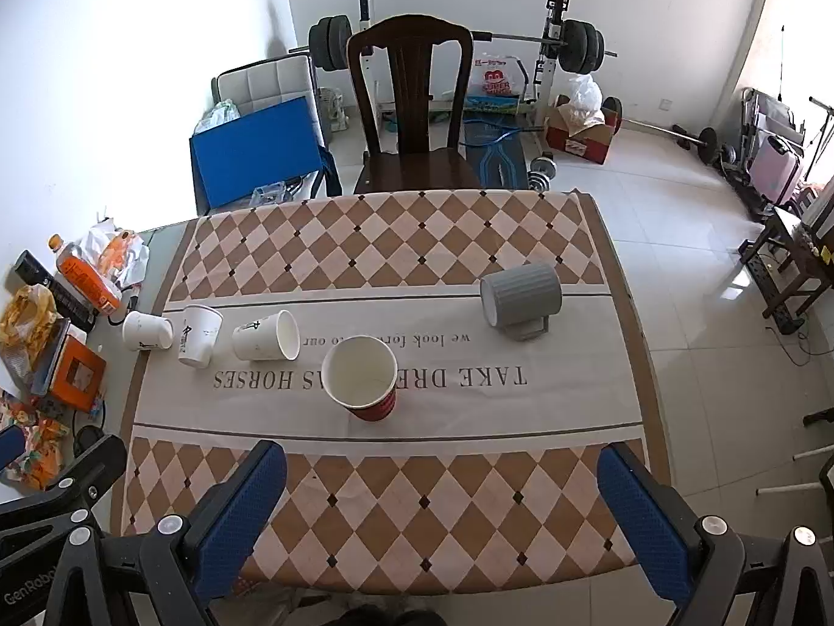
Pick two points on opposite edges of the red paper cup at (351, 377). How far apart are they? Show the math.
True size ≈ 8.8 cm
Edge pixels: (322, 375), (396, 380)
Size in the image = sqrt((396 - 322)^2 + (380 - 375)^2) = 74 px
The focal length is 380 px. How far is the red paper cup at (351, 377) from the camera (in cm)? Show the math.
Depth = focal length * true size / size in the image = 380 * 8.8 / 74 = 45.2 cm
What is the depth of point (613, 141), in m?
2.105
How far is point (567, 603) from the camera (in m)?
0.902
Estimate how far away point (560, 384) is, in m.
0.527
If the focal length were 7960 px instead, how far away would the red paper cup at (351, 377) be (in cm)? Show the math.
Depth = focal length * true size / size in the image = 7960 * 8.8 / 74 = 946.6 cm
